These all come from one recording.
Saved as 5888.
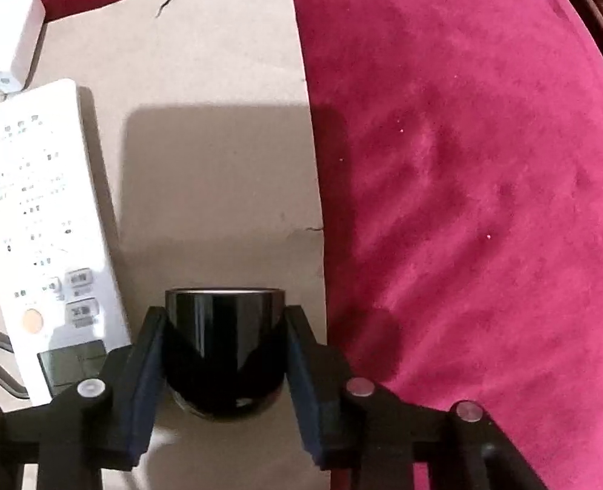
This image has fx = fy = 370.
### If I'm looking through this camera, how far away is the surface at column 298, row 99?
14.3 cm

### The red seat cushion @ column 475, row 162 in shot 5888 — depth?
16.2 cm

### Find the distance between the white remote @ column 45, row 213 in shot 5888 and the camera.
10.5 cm

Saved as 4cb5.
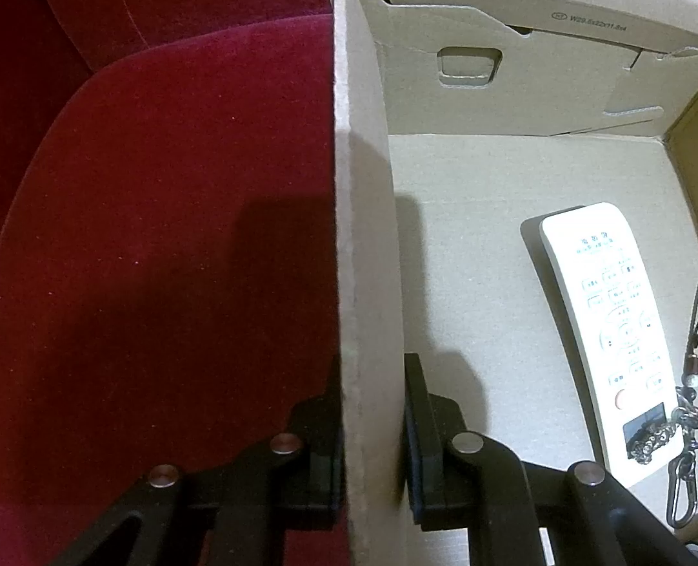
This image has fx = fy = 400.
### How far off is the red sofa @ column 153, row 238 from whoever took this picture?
20.8 cm

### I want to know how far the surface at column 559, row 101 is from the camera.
17.4 cm

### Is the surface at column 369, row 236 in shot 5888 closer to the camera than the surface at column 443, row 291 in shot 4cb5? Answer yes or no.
yes

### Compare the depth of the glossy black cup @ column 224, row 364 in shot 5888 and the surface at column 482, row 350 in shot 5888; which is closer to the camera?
the glossy black cup @ column 224, row 364 in shot 5888

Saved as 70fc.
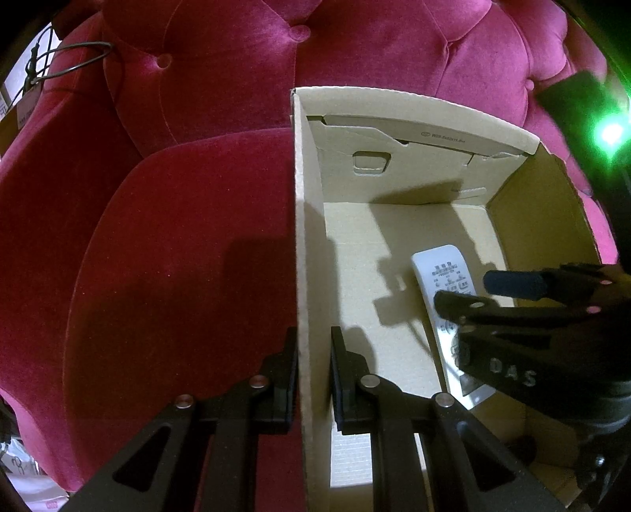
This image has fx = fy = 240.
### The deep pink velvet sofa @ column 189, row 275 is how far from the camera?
19.9 cm

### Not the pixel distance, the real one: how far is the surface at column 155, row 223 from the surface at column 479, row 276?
33.7 cm

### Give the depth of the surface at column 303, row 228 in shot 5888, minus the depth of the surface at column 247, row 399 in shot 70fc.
6.9 cm

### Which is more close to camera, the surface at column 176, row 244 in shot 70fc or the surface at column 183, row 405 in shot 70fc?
the surface at column 183, row 405 in shot 70fc

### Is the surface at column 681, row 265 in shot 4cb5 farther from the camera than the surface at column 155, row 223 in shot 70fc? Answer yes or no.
no

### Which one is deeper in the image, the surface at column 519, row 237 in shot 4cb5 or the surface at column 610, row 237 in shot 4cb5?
the surface at column 519, row 237 in shot 4cb5

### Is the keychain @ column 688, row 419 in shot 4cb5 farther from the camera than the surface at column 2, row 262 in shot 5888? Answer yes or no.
yes

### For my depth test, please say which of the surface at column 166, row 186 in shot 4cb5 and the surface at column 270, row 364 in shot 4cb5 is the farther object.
the surface at column 166, row 186 in shot 4cb5

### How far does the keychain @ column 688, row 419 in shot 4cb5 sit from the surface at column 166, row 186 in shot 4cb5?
31.9 cm

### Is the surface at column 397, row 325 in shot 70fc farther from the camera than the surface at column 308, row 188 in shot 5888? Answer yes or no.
yes

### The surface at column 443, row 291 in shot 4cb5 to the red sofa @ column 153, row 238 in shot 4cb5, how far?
16.1 cm

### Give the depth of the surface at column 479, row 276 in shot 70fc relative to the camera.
19.2 cm

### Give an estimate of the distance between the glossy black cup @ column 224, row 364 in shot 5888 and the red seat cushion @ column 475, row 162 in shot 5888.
14.1 cm

